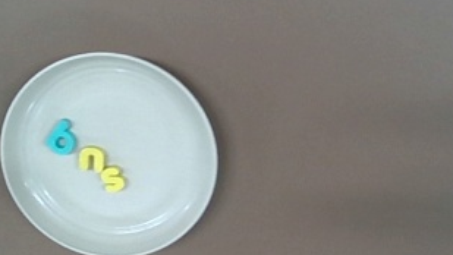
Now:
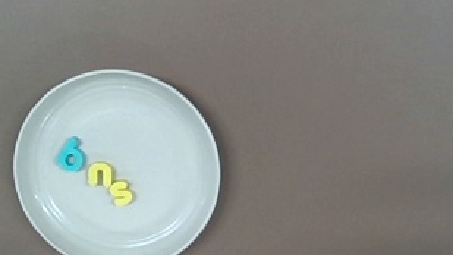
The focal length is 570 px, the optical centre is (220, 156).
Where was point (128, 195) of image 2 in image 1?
[120, 182]
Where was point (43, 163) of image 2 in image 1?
[32, 144]
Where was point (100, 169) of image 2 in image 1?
[91, 153]
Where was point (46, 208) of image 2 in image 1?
[34, 191]
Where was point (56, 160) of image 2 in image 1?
[46, 142]
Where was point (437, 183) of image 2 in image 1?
[443, 186]
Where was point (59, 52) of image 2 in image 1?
[51, 27]
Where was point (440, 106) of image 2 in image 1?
out of view
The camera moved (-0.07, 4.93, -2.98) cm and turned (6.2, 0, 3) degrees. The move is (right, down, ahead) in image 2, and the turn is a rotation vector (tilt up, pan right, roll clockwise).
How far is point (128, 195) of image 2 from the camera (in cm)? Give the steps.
In image 1: (120, 182)
Lens distortion: small
With the camera's turn undone = (120, 182) rotated by (-6.2, 0, -3) degrees = (122, 250)
Disparity in y = 250 - 195 = 55 px
Pixels from centre = 250 - 156 = 94 px
Depth = (focal length × move down - pixels from centre × move ahead) / disparity = (570 × 4.93 - 94 × (-2.98)) / 55 = (2810.1 - (-280.12)) / 55 = 3090.22 / 55 = 56.2 cm
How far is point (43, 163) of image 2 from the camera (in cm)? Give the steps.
In image 1: (32, 144)
Lens distortion: small
With the camera's turn undone = (32, 144) rotated by (-6.2, 0, -3) degrees = (32, 216)
Disparity in y = 216 - 163 = 53 px
Pixels from centre = 216 - 156 = 60 px
Depth = (focal length × move down - pixels from centre × move ahead) / disparity = (570 × 4.93 - 60 × (-2.98)) / 53 = (2810.1 - (-178.8)) / 53 = 2988.9 / 53 = 56.4 cm
